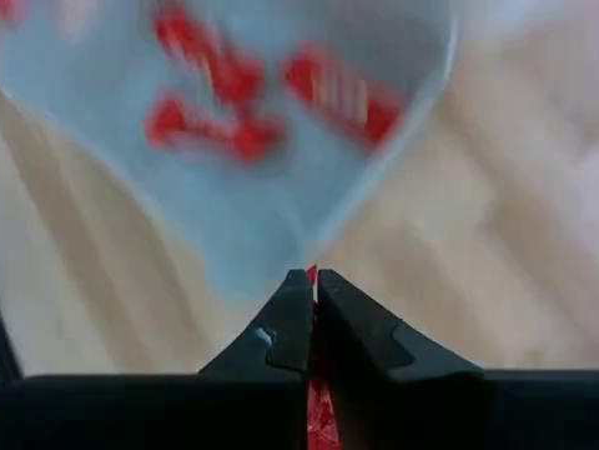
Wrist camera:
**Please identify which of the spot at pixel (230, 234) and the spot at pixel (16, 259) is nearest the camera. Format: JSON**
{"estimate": "spot at pixel (230, 234)"}

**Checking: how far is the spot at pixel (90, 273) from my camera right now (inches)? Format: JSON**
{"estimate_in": 10.5}

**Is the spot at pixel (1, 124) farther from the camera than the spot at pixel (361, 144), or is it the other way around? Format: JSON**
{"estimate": "spot at pixel (1, 124)"}

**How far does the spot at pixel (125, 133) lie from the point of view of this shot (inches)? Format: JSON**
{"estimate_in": 10.3}

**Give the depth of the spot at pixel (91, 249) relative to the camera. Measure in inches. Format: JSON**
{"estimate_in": 10.6}

